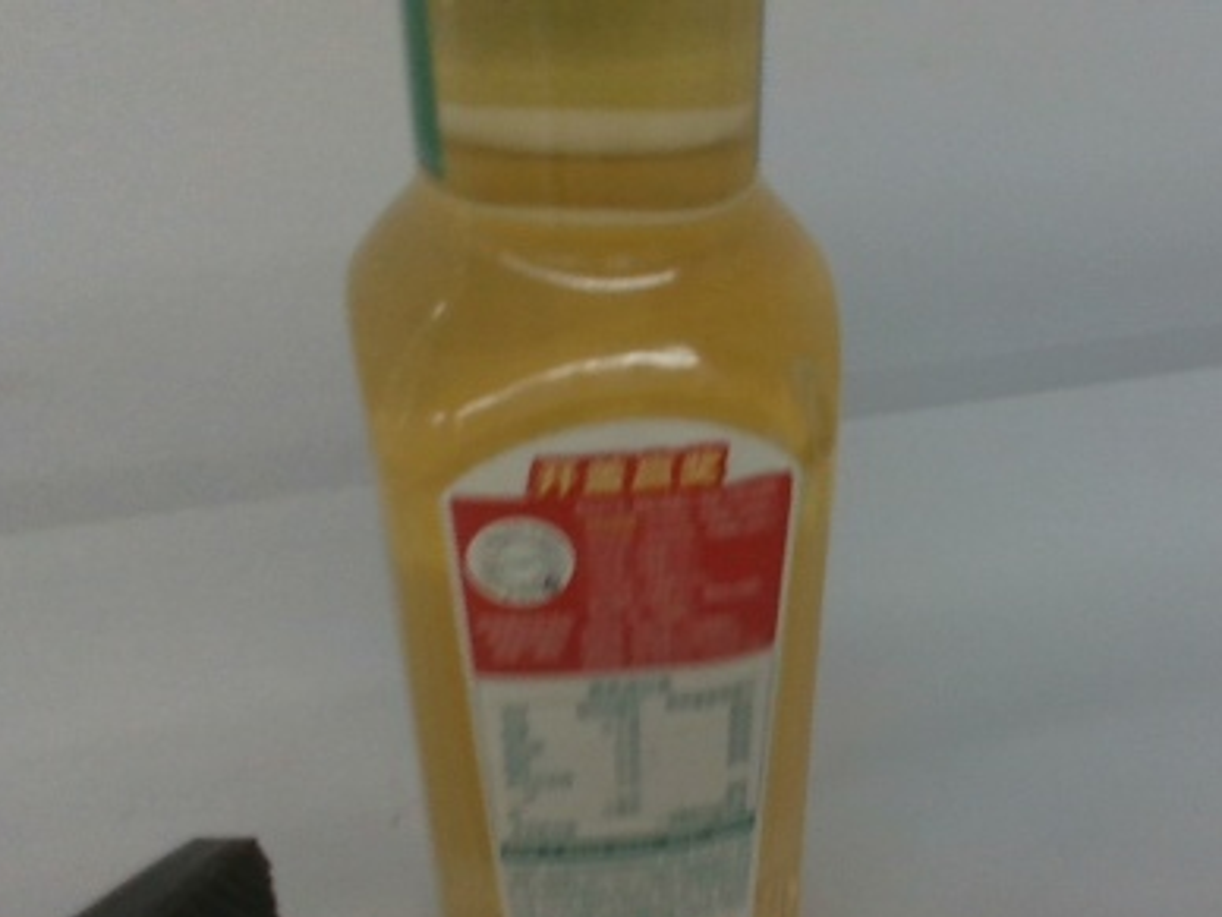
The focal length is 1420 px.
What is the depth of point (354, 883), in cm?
27.3
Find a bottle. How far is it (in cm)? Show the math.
Location: (596, 304)
Endpoints: (385, 526), (826, 526)
Span in pixels = 826 − 385 = 441 px
True span ≈ 5.6 cm
Depth = focal length × true span ÷ span in pixels = 1420 × 5.6 ÷ 441 = 18.0 cm
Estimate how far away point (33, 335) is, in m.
0.373
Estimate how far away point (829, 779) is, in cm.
29.6
